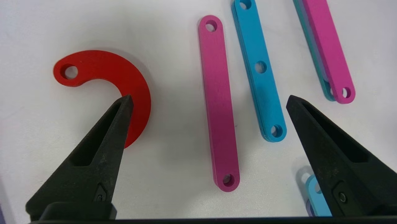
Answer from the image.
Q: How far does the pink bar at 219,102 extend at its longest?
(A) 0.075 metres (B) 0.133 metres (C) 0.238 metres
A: (B) 0.133 metres
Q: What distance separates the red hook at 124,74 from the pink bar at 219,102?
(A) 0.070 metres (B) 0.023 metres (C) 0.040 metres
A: (A) 0.070 metres
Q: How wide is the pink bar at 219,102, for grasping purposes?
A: 0.020 metres
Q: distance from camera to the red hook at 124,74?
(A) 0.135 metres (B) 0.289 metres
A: (A) 0.135 metres
